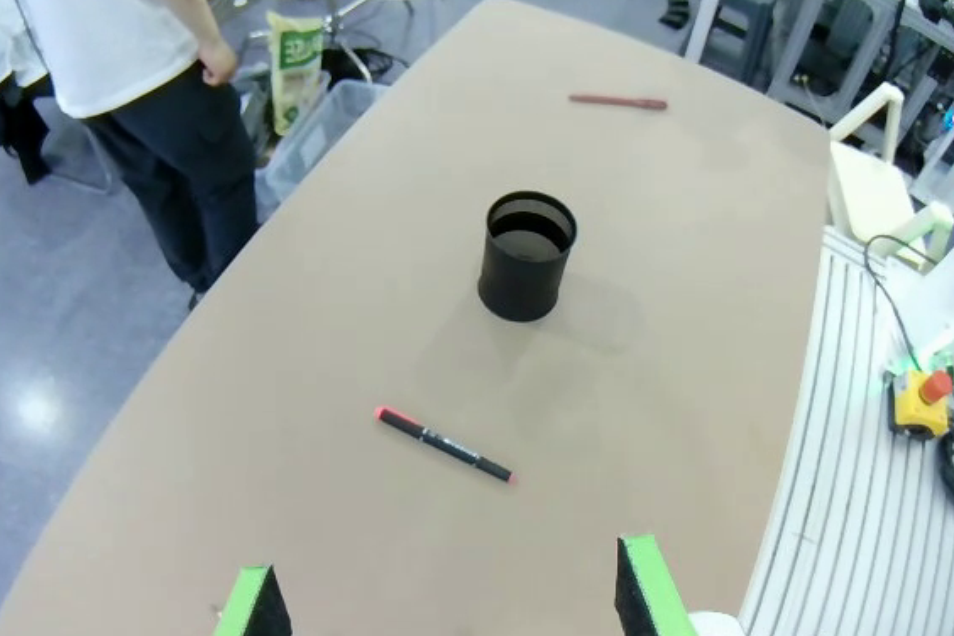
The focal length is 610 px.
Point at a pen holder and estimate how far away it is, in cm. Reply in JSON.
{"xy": [530, 224], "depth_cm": 56.6}
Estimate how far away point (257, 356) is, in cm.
57.9
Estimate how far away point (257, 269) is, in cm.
62.3
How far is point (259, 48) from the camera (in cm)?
219.3
